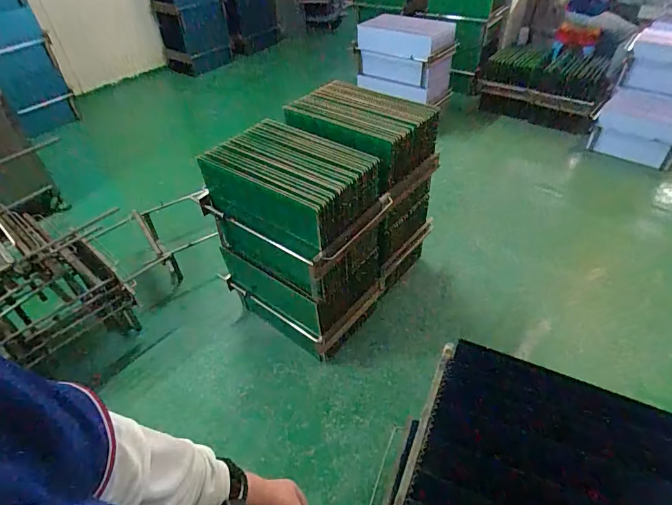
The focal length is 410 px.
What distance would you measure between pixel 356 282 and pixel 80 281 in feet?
3.75

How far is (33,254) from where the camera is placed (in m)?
1.50

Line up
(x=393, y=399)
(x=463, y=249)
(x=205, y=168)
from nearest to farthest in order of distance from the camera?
(x=205, y=168)
(x=393, y=399)
(x=463, y=249)

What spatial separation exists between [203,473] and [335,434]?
1161 millimetres

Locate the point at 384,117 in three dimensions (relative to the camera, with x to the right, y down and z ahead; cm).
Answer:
(18.5, -51.3, 156.5)

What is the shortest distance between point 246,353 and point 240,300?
243 millimetres

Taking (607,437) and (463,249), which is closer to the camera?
(607,437)

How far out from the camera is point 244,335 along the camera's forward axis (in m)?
1.83

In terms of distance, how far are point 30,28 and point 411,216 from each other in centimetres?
221.9

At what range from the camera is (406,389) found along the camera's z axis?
163.9 centimetres

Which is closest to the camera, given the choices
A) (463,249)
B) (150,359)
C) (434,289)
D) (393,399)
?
(393,399)

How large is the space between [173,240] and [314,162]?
139.5 cm

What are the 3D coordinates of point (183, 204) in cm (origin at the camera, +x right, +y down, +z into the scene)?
(-85.4, -26.8, 229.6)

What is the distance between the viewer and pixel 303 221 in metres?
1.34

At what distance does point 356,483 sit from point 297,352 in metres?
0.56

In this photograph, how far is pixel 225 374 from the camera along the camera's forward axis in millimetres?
1741

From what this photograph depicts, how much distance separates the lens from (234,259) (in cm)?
171.2

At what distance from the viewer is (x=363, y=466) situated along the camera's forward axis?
1.44m

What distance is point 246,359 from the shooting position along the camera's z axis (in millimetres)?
1772

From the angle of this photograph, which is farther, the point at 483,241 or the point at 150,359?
the point at 483,241

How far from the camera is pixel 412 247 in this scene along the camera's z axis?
1.93 meters

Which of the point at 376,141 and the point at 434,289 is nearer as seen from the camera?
the point at 376,141

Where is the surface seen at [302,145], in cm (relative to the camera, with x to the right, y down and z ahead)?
(-11.2, -36.0, 138.8)
